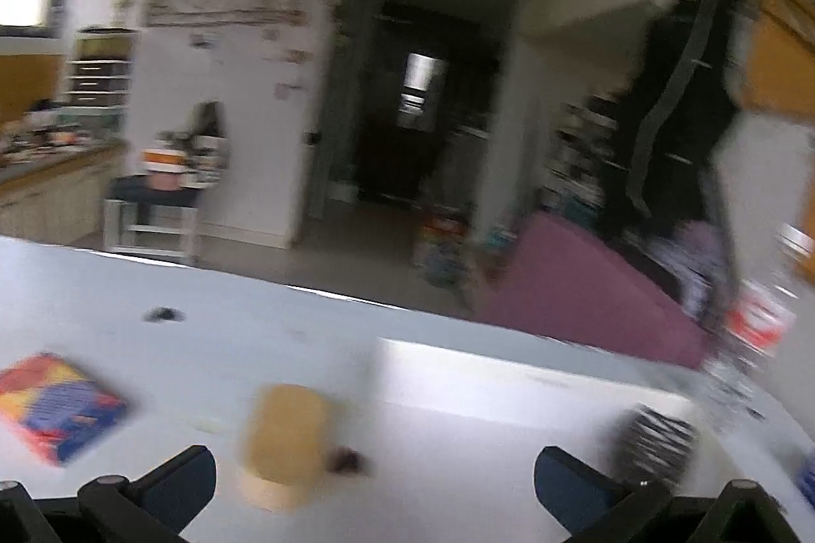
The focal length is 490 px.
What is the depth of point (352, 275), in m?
2.627
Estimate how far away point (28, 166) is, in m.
1.642
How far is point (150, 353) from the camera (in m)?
0.348
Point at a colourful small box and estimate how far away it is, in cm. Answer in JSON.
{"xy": [52, 406], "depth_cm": 24.3}
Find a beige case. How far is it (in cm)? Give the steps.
Location: (286, 442)
Edge pixels: (245, 443), (327, 452)
Size in the image = √((327 - 245)² + (452 - 443)²) = 82 px
Real size ≈ 4.6 cm
Depth = focal length × real size / size in the image = 490 × 4.6 / 82 = 27.5 cm
